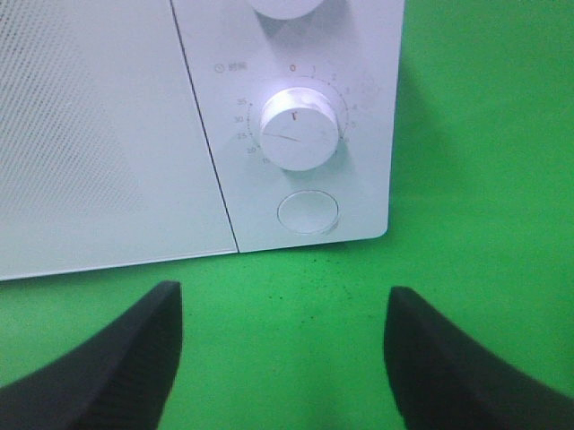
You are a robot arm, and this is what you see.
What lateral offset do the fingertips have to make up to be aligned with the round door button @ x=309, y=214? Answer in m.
My estimate is 0.015 meters to the right.
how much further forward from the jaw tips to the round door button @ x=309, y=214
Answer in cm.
Roughly 13.3 centimeters.
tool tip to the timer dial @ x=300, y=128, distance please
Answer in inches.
About 4.0 inches.
